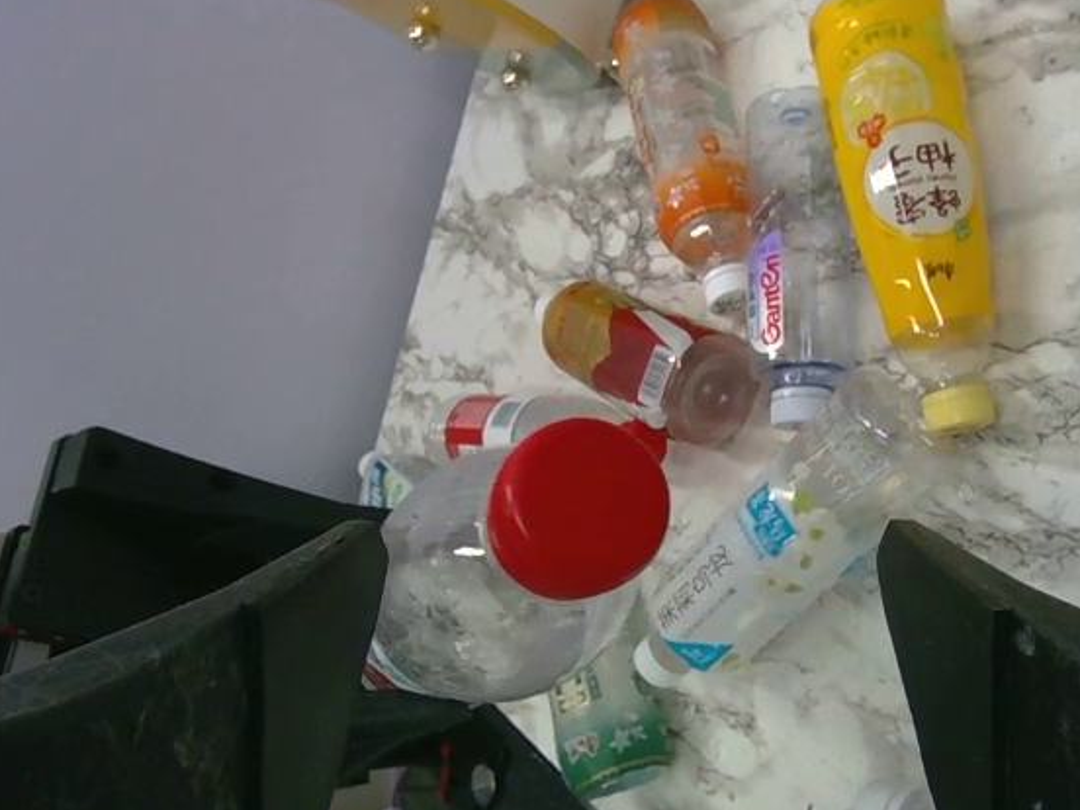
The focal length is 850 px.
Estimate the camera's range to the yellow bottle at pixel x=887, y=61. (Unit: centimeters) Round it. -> About 39 cm
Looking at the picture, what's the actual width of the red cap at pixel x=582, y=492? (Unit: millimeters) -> About 32 mm
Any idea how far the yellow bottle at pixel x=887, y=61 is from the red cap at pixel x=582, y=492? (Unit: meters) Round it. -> About 0.32 m
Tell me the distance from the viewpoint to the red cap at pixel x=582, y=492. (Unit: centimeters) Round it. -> About 15 cm
